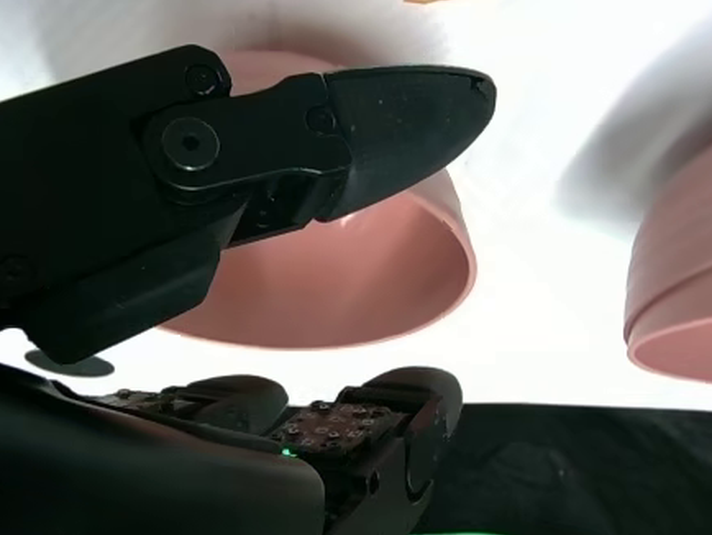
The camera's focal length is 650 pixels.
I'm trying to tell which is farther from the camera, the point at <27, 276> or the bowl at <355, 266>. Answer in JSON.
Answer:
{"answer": "bowl at <355, 266>"}
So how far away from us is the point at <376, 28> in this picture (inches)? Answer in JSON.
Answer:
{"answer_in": 7.4}
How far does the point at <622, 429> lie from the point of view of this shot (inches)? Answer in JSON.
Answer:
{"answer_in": 32.0}
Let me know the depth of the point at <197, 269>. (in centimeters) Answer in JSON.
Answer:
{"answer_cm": 8.2}
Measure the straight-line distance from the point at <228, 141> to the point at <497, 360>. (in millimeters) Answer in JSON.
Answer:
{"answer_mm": 379}
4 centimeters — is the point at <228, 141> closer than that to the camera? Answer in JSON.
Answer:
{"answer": false}
